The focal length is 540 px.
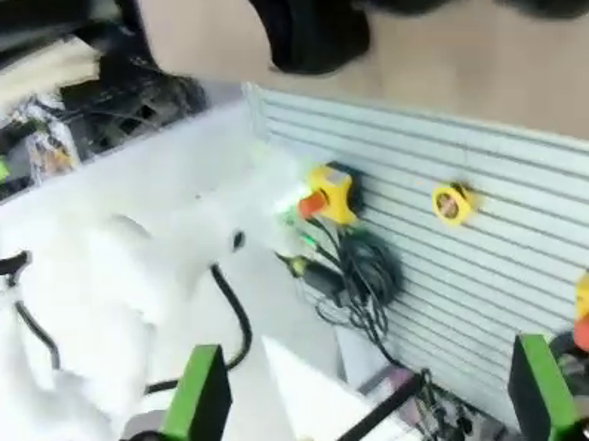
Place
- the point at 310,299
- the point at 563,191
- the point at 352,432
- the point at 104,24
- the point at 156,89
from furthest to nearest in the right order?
the point at 156,89
the point at 104,24
the point at 310,299
the point at 352,432
the point at 563,191

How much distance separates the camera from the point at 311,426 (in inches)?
51.40

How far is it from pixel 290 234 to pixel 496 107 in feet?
1.924

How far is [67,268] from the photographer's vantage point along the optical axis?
176.5 centimetres

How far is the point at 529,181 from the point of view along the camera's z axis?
0.605m

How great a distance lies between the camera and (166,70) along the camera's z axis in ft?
3.124

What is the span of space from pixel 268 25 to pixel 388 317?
657mm

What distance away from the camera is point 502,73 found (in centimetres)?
41.3

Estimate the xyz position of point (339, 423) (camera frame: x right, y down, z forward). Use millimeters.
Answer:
(94, 463, 1161)

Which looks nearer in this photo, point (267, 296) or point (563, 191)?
point (563, 191)

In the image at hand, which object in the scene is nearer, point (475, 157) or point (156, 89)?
point (475, 157)

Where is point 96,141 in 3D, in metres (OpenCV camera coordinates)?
(-1.252, -0.482, 3.216)

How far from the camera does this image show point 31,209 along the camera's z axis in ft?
5.546

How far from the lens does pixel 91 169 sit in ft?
6.078

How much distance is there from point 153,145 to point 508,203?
5.298 feet

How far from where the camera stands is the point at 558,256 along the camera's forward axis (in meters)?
0.616

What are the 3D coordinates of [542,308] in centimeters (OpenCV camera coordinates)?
(33.6, 12.4, 67.7)

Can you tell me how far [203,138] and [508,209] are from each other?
1.610 m

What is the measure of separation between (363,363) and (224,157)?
95.0 centimetres

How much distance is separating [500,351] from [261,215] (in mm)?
459

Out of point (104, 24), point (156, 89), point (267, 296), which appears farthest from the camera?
point (156, 89)

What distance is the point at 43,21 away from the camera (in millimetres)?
1517

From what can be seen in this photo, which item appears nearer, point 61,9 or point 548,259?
point 548,259
